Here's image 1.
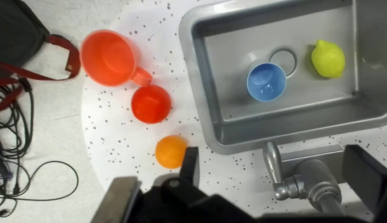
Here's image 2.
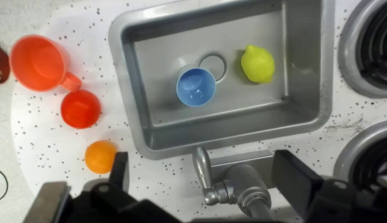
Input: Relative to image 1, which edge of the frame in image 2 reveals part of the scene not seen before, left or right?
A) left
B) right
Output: B
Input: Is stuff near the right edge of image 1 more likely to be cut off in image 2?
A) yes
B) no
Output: B
